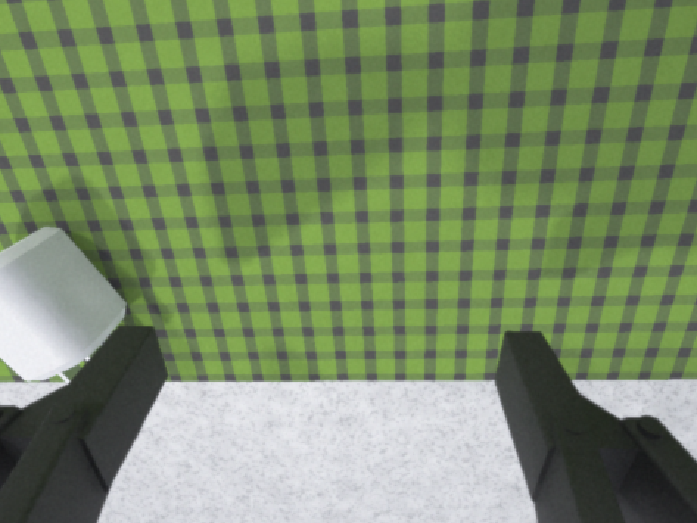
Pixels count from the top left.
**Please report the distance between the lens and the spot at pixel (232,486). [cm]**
140.6 cm.

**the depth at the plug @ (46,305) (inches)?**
5.1 in.

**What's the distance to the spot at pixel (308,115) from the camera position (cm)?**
12.7 cm.

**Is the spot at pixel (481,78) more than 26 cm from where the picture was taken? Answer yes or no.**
No.

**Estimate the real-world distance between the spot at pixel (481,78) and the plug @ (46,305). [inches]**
5.3 in.

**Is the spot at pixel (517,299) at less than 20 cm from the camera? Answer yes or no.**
Yes.

